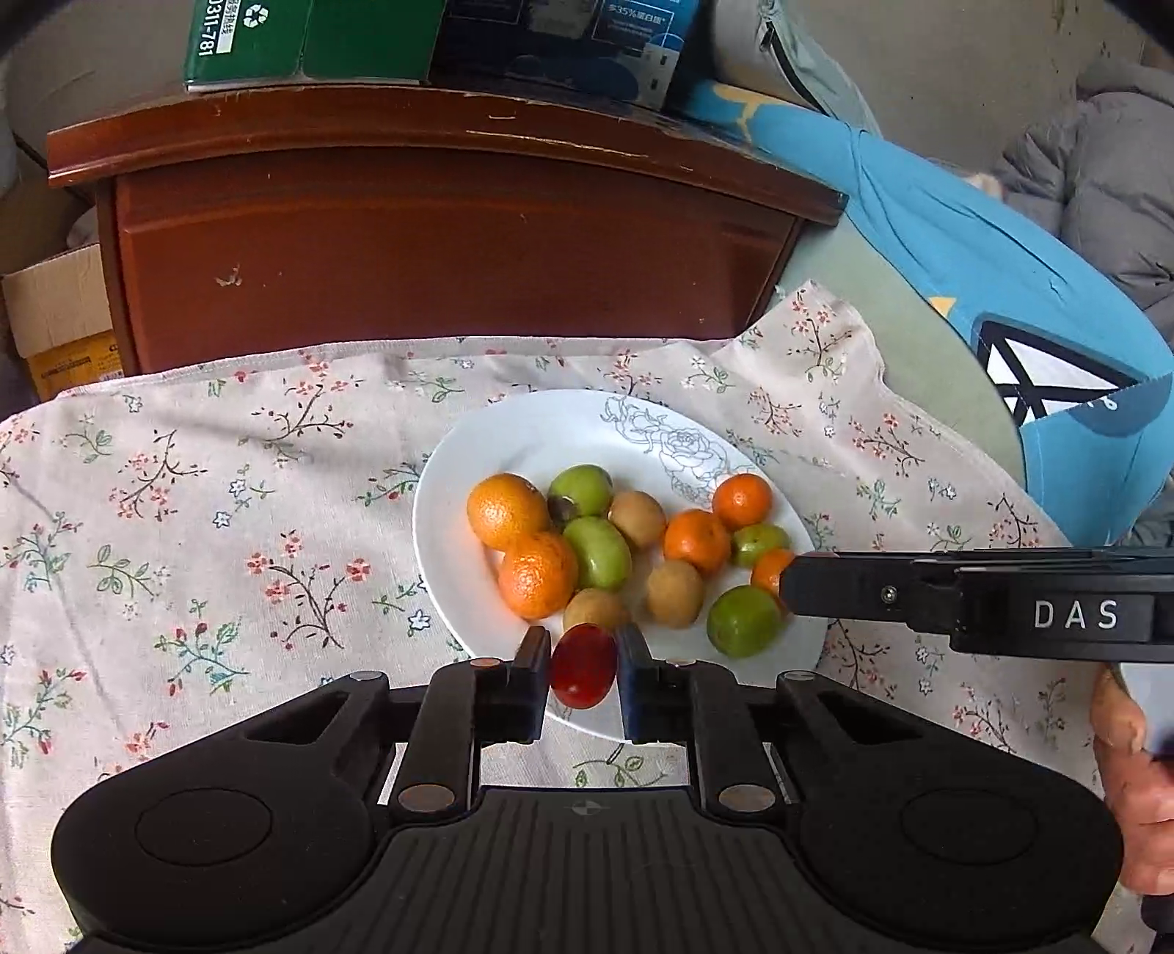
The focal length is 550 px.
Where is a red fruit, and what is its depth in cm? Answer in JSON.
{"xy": [585, 666], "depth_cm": 13.9}
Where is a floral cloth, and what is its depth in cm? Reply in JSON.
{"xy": [183, 514], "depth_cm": 20.2}
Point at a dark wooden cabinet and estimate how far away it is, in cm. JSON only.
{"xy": [439, 243], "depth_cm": 26.1}
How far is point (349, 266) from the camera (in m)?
0.246
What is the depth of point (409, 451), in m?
0.262
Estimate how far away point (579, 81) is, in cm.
38.5
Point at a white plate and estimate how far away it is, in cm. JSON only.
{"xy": [513, 434], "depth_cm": 27.9}
